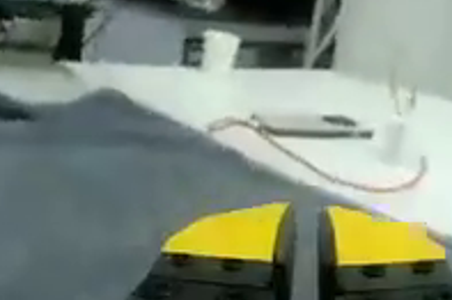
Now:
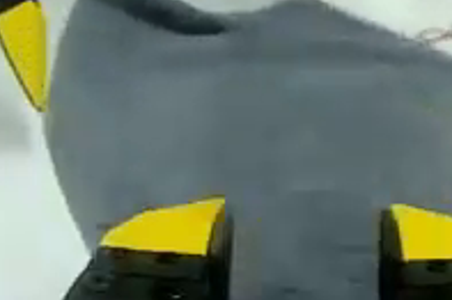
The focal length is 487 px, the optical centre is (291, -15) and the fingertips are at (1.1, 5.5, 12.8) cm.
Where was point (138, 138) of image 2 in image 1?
out of view
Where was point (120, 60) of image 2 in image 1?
out of view
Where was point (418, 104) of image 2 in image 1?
[168, 182]
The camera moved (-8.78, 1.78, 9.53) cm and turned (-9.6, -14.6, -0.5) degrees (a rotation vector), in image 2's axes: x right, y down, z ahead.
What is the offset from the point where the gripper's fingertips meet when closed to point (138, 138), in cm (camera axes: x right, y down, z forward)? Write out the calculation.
Same point in image 1: out of view, so can't triangulate
Estimated depth ≈ 22.2 cm
Right of the camera ≈ -7.5 cm
Down from the camera ≈ 7.5 cm
From the fingertips = (right, down, depth) - fingertips = (-7.5, 7.5, 22.2) - (1.1, 5.5, 12.8) = (-8.6, 2.0, 9.4) cm
Between the fingers? no
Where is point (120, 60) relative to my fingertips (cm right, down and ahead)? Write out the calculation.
Same point in image 1: out of view, so can't triangulate
Estimated depth ≈ 31.3 cm
Right of the camera ≈ -11.6 cm
Down from the camera ≈ 5.1 cm
From the fingertips = (right, down, depth) - fingertips = (-11.6, 5.1, 31.3) - (1.1, 5.5, 12.8) = (-12.7, -0.4, 18.5) cm
Between the fingers? no
